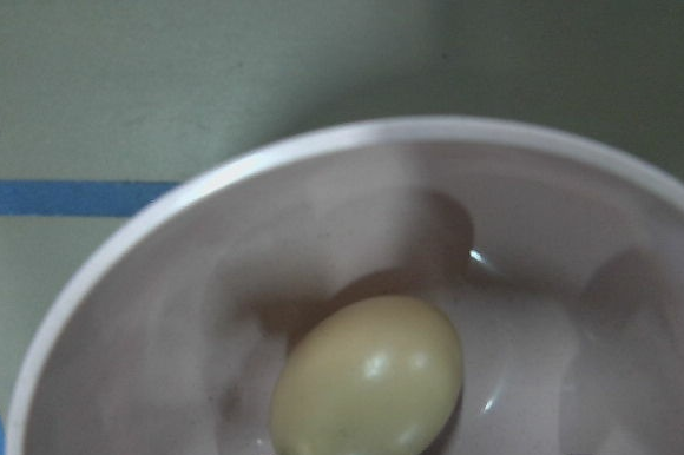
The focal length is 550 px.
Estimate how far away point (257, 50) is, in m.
0.14
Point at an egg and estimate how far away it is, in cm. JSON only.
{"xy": [367, 389], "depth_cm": 13.0}
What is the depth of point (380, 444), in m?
0.13
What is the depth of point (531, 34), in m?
0.14
